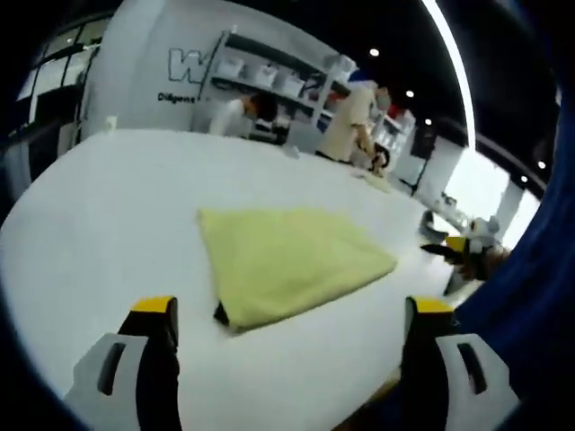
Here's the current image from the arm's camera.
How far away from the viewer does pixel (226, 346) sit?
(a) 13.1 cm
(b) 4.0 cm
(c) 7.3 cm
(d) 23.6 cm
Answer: (a) 13.1 cm
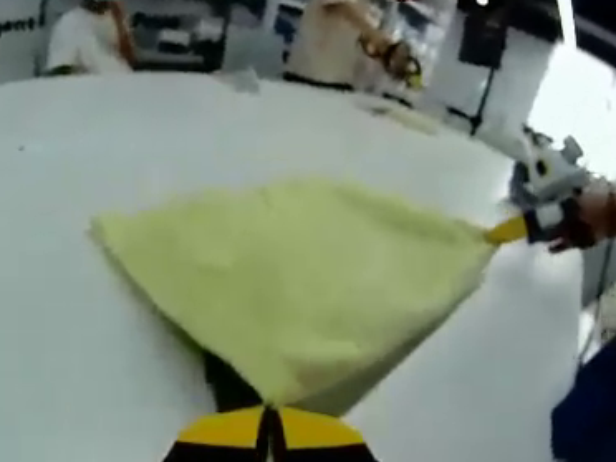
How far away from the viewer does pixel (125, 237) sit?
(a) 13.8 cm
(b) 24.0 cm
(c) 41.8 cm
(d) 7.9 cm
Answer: (b) 24.0 cm
